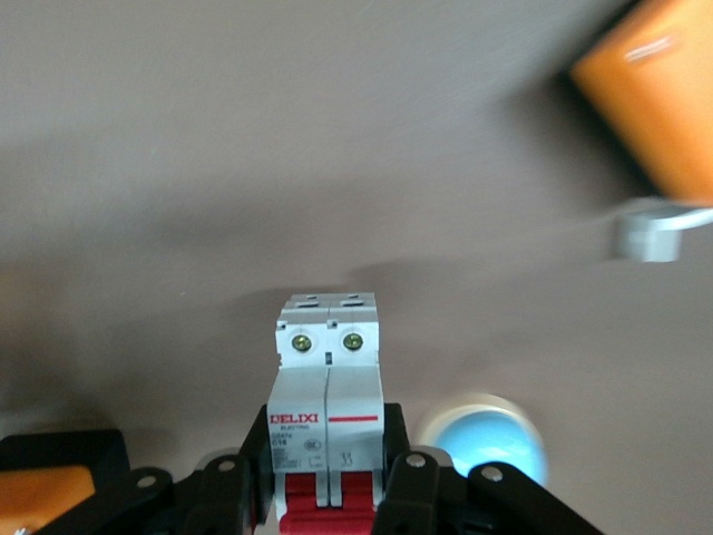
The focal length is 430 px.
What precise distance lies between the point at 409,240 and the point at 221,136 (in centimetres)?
10.3

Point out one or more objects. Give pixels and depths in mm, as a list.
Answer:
- circuit breaker (329,419): 134 mm
- orange box (657,95): 144 mm

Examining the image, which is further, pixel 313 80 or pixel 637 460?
pixel 637 460

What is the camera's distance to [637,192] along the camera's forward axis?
209 millimetres

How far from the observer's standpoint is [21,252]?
0.217m

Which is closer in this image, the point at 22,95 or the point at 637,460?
the point at 22,95

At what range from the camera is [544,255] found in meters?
0.218

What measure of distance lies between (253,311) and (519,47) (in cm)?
18.0

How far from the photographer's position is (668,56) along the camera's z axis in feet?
0.452

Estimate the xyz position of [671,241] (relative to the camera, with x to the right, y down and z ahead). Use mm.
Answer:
(142, -13, 195)

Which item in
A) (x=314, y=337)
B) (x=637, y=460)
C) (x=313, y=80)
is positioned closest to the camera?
(x=314, y=337)

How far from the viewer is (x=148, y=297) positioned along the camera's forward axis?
0.733 ft

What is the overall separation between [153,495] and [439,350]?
159 millimetres

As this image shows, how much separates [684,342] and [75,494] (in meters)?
0.318

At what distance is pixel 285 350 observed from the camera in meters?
0.152

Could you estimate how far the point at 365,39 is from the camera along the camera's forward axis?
0.632ft

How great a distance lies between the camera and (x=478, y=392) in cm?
23.8

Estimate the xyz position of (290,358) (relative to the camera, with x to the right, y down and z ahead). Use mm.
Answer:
(-24, 31, 152)
